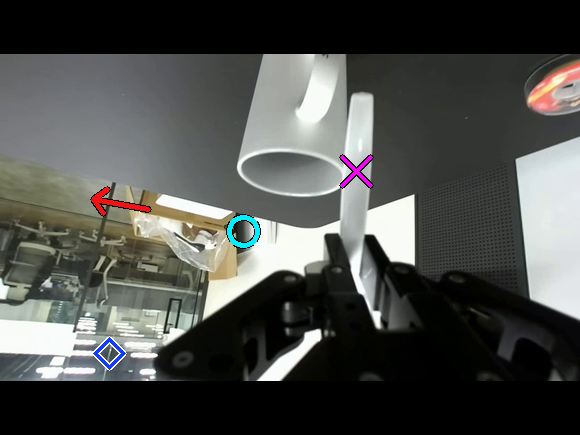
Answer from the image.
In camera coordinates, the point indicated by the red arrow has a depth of 3.5 metres.
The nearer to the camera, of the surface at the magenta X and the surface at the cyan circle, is the surface at the magenta X.
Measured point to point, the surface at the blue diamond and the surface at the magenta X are 5.1 metres apart.
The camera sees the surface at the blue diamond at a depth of 4.3 metres.
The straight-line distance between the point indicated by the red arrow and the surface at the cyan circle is 2.2 metres.
